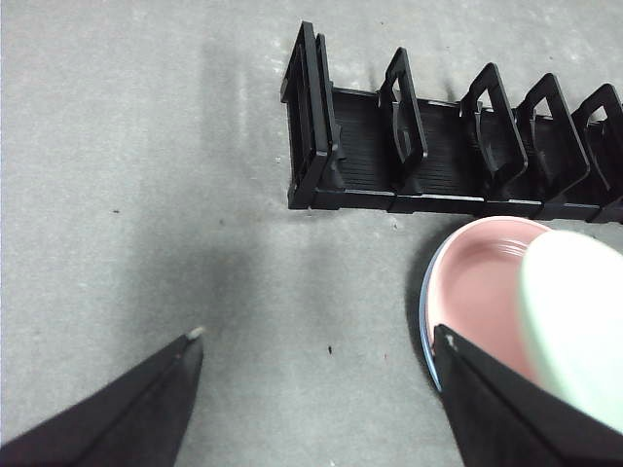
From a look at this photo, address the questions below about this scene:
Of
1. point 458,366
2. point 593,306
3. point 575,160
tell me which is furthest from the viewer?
point 575,160

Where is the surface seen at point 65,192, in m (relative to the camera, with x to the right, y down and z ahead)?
(-0.176, -0.029, 0.309)

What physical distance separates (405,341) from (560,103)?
254 mm

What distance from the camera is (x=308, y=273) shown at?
33.5 cm

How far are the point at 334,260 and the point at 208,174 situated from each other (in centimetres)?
11.9

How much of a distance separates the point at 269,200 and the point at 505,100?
0.694 ft

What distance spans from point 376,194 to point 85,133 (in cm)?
22.6

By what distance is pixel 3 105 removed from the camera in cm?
32.1

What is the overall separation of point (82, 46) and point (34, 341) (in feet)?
0.78

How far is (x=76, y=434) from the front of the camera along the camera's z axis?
0.07 m

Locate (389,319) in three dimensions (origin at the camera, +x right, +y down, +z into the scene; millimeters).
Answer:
(55, 66, 340)

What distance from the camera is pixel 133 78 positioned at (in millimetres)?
360

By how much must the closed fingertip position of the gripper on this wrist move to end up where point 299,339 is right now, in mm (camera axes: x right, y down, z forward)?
(-15, 45, 191)

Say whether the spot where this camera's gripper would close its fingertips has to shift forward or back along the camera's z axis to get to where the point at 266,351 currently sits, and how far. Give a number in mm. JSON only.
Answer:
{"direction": "forward", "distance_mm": 180}

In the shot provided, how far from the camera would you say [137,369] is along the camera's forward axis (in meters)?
0.10

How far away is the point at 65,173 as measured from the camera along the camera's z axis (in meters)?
0.31

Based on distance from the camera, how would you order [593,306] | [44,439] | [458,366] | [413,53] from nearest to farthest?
[44,439] → [458,366] → [593,306] → [413,53]

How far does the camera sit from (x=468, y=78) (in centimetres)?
47.8

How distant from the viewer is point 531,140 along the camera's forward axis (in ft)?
1.41

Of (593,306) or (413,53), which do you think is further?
(413,53)

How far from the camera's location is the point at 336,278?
13.41 inches

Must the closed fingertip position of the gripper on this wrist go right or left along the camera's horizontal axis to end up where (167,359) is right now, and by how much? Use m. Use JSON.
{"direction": "left", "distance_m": 0.036}

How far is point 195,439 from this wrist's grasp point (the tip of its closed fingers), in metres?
0.19

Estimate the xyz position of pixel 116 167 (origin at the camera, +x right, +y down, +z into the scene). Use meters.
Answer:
(-0.149, -0.049, 0.326)

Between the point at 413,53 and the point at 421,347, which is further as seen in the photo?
the point at 413,53

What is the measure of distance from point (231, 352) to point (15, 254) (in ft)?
0.50
